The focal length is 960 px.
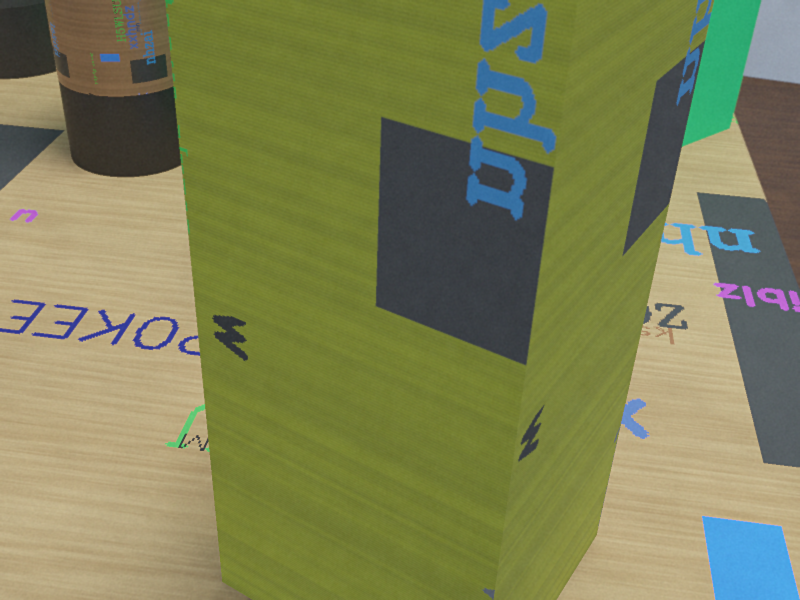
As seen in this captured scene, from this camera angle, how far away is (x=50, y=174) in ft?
1.471

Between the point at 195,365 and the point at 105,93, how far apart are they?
0.158 metres

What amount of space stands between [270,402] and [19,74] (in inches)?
16.22

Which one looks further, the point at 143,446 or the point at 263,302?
the point at 143,446

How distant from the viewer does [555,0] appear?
130mm

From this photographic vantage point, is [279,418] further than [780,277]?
No

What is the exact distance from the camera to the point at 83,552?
26.3 cm

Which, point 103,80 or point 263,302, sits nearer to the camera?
point 263,302

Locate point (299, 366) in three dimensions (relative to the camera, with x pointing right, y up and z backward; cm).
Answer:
(-2.1, -1.4, -19.6)

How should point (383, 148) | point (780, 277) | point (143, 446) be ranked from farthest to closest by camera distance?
1. point (780, 277)
2. point (143, 446)
3. point (383, 148)

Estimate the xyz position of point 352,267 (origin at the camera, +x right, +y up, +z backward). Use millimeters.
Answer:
(-9, 6, -175)

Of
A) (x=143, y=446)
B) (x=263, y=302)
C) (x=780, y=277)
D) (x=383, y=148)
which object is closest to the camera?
(x=383, y=148)

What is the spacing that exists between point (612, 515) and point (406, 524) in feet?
0.337

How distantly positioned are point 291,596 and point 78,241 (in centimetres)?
21.5

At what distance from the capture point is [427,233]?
0.162 meters

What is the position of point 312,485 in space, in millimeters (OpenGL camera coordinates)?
(-19, -41, -213)

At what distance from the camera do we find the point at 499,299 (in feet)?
0.524

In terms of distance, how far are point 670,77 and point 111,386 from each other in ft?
0.711

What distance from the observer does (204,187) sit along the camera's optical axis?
18.7cm

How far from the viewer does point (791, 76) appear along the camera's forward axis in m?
2.792

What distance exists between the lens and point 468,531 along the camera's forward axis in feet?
0.628

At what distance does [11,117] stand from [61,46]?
3.80 inches

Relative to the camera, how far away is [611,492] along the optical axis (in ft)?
0.952
